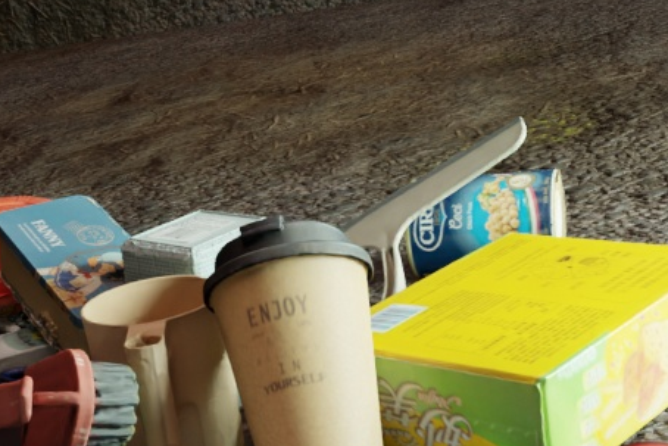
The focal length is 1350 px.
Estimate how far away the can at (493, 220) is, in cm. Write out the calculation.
Endpoints: (404, 240), (564, 193)
True span ≈ 12.6 cm
Span in pixels = sqrt((564 - 404)^2 + (240 - 193)^2) = 167 px
Distance = focal length * true span / span in pixels = 1350 * 12.6 / 167 = 101.9 cm
